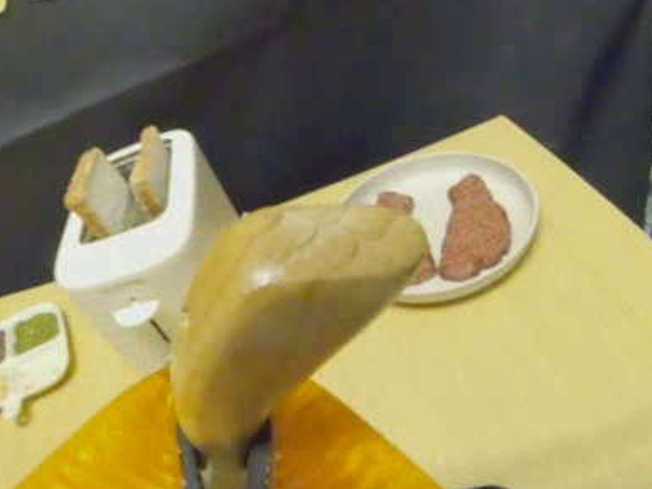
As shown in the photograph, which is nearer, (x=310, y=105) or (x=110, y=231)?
(x=110, y=231)

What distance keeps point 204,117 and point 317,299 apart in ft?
2.145

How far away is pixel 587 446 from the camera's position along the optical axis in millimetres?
322

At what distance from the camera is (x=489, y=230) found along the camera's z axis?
0.492m

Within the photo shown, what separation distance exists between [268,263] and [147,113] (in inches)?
25.82

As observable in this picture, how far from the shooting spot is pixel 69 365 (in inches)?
20.96

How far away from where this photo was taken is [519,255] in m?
0.449

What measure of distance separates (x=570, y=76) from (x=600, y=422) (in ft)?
2.145

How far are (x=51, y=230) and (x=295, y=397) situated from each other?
730 millimetres

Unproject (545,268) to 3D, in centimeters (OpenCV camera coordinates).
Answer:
(19.7, 3.2, 45.9)

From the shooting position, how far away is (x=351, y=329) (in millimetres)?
88

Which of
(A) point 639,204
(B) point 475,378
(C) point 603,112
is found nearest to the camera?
(B) point 475,378

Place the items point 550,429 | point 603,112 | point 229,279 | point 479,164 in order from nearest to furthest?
point 229,279, point 550,429, point 479,164, point 603,112

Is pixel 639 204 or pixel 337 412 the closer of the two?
pixel 337 412

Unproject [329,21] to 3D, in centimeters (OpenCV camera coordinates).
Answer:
(1.4, -32.2, 64.4)

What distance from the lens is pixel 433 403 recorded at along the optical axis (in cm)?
39.5

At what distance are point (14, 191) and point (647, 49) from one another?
3.534 ft

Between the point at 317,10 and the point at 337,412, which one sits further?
the point at 317,10

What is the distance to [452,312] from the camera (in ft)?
1.499

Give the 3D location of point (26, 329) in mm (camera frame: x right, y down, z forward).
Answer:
(-355, 133, 583)

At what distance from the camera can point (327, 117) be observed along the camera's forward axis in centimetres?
72.6

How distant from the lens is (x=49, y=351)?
1.771 feet

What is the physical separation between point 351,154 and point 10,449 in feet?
2.006
